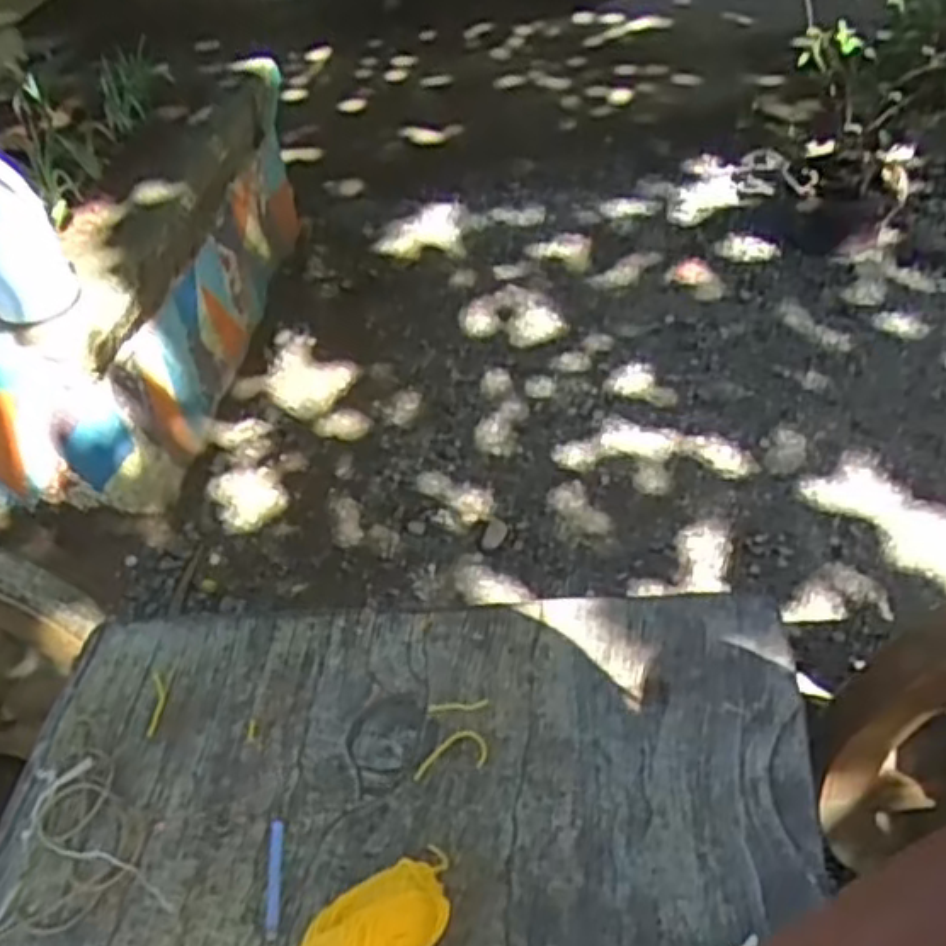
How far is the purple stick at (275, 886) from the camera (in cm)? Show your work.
Edge pixels: (276, 819), (271, 938)
Real span ≈ 8.4 cm
Apparent span = √((276 − 271)² + (938 − 819)²) = 119 px
Focal length ≈ 980 px
Distance from the camera = focal length × real span / apparent span = 980 × 8.4 / 119 = 69.2 cm
